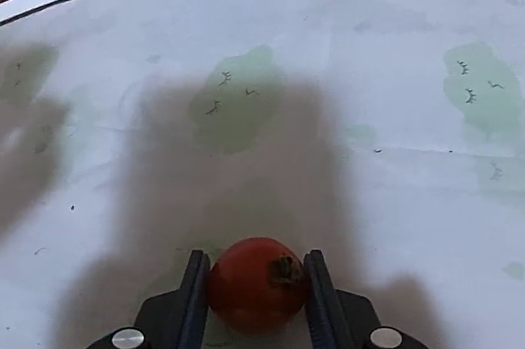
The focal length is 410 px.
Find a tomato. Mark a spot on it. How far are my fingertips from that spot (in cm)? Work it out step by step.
Where the fingertips would meet: at (256, 274), depth: about 12.9 cm
Tomato: at (258, 284), depth: about 10.5 cm
Ahead = object depth - fingertip depth = 10.5 - 12.9 = -2.4 cm
Right of the fingertips: about 0.0 cm
Down from the fingertips: about -0.4 cm
Total distance = sqrt(ahead^2 + right^2 + down^2) = sqrt((-2.4)^2 + 0.0^2 + (-0.4)^2) = 2.4 cm
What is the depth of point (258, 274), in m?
0.106
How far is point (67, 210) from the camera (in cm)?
16.1
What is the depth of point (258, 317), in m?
0.106
